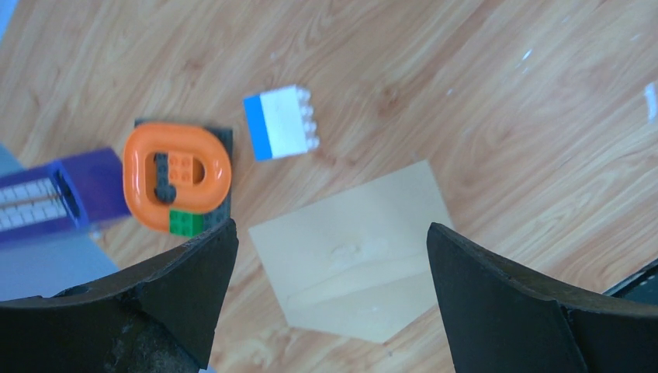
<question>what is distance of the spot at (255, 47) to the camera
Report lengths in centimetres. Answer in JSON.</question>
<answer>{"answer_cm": 35.4}</answer>
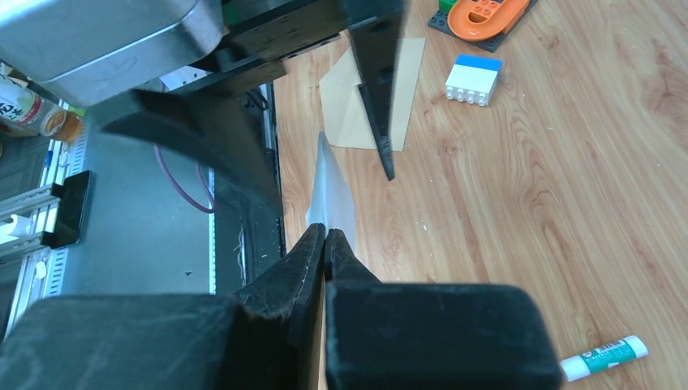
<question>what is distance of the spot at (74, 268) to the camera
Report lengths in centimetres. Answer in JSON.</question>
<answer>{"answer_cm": 66.9}</answer>
